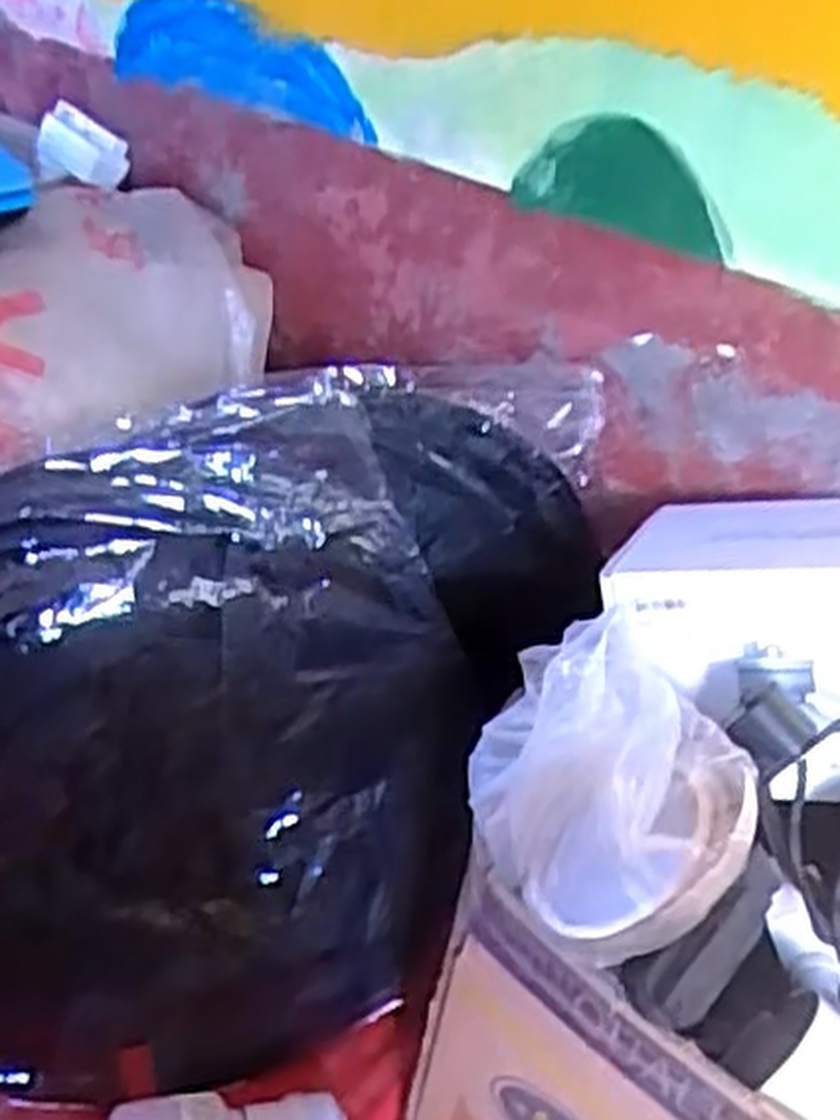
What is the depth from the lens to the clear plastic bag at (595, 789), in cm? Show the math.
Opposite edges: (521, 658), (726, 892)
Physical span parallel to the image plane: about 15.4 cm
Span in the image = sqrt((726 - 521)^2 + (892 - 658)^2) = 311 px
Focal length: about 1250 px
Depth = focal length * physical span / span in the image = 1250 * 15.4 / 311 = 61.9 cm
